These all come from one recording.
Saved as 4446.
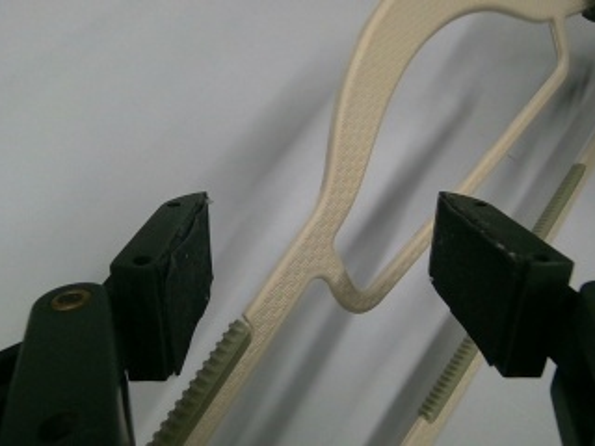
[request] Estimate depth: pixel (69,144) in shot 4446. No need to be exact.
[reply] ~16 cm
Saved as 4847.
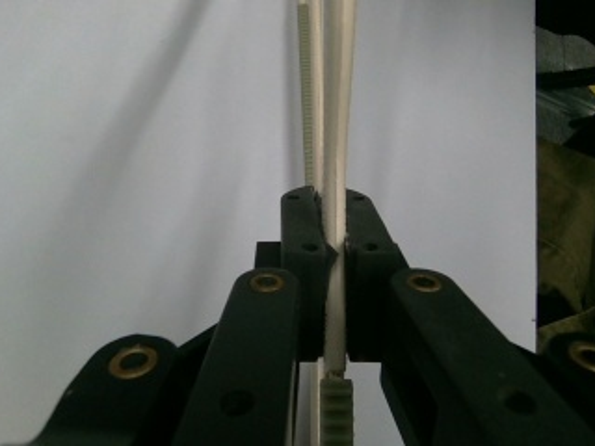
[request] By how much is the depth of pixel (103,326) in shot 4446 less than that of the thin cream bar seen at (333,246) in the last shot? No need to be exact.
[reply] 3 cm
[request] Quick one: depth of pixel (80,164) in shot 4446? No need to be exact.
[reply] ~16 cm
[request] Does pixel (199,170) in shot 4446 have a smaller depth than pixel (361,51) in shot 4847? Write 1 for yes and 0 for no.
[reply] 1
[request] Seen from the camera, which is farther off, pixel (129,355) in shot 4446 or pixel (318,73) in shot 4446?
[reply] Pixel (318,73) in shot 4446
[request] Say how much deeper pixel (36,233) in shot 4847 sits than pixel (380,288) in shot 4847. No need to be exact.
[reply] ~6 cm
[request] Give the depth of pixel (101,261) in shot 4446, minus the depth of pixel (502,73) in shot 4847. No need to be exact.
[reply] -11 cm
